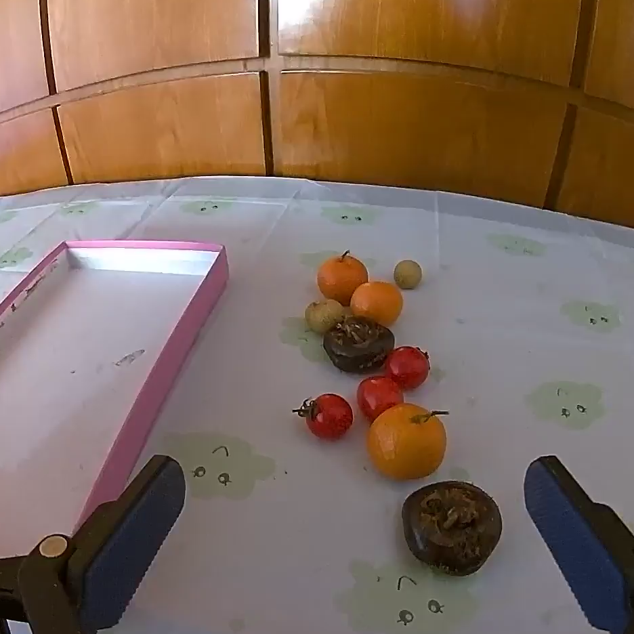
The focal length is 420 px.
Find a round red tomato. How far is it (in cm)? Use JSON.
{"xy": [406, 364], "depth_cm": 24.9}
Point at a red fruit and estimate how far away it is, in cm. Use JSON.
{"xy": [327, 413], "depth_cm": 22.0}
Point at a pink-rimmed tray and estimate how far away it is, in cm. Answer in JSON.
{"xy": [67, 374], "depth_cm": 24.3}
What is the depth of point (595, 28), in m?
0.320
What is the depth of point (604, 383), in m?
0.264
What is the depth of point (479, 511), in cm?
17.4
